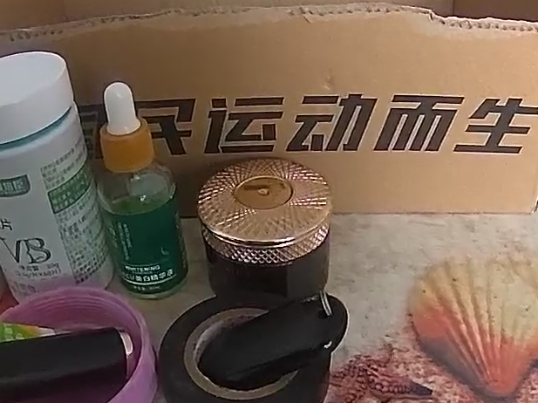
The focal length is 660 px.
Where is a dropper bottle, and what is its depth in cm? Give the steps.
Pixel: (135, 187)
Edges: (99, 195), (174, 183)
Apparent size = √((174 − 99)² + (195 − 183)²) = 76 px
Physical size ≈ 3.1 cm
Distance from the camera = focal length × physical size / apparent size = 660 × 3.1 / 76 = 26.9 cm
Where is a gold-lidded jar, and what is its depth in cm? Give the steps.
Pixel: (266, 210)
Edges: (201, 228), (329, 228)
Apparent size = 329 − 201 = 128 px
Physical size ≈ 5.0 cm
Distance from the camera = focal length × physical size / apparent size = 660 × 5.0 / 128 = 25.8 cm
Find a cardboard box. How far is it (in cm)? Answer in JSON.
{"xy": [391, 53], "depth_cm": 25.6}
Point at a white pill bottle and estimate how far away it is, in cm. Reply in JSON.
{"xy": [14, 120], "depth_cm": 22.0}
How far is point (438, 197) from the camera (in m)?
0.311
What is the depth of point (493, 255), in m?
0.297
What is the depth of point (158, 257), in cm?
27.2
